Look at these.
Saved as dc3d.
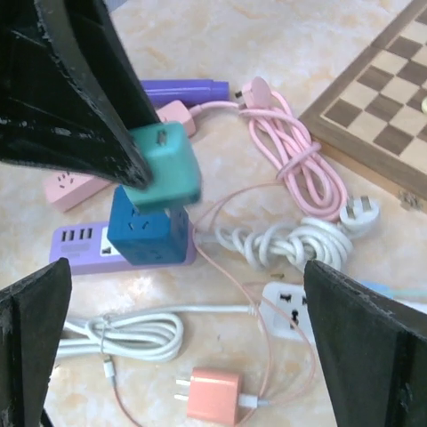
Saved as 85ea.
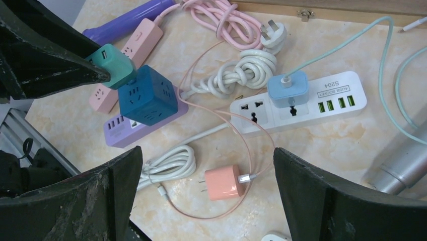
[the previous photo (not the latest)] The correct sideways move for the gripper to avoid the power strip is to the right.
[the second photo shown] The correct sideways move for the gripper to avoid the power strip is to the left.
